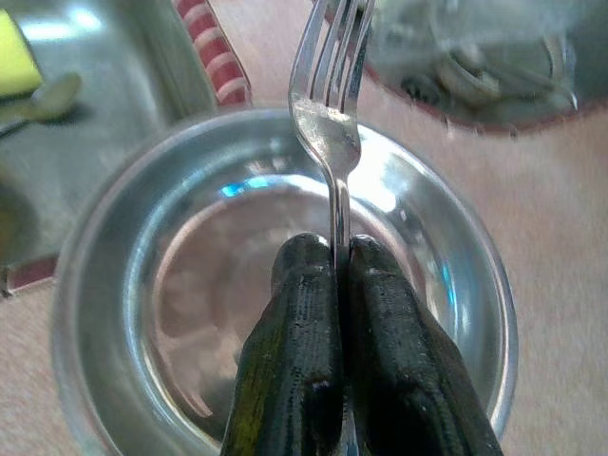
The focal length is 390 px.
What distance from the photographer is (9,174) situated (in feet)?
1.036

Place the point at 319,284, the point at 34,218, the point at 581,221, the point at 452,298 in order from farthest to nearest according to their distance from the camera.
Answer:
1. the point at 34,218
2. the point at 581,221
3. the point at 452,298
4. the point at 319,284

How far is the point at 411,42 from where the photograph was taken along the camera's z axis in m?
0.427

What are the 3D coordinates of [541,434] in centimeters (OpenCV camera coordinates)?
(9.5, 8.4, 15.3)

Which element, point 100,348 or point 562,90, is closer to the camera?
point 100,348

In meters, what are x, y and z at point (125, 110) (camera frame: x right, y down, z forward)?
(-0.165, -0.106, 0.352)

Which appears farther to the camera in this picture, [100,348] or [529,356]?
[529,356]

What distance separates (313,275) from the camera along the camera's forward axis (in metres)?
0.075

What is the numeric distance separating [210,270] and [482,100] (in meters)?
0.409

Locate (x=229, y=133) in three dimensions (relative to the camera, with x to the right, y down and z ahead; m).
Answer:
(-0.030, -0.036, 0.149)

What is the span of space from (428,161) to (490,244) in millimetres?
58

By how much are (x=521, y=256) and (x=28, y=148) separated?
14.92 inches

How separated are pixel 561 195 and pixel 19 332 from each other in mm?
260

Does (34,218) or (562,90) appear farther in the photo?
(562,90)

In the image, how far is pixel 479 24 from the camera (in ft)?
1.367

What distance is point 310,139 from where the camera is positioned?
0.374ft

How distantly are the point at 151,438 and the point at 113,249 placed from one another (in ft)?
0.217

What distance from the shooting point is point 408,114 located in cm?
21.5

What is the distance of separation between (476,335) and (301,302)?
0.363ft

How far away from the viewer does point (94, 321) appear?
13.5 centimetres

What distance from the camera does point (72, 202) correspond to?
31.5cm

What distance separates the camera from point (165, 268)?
149 mm

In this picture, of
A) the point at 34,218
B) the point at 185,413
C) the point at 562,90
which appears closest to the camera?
the point at 185,413
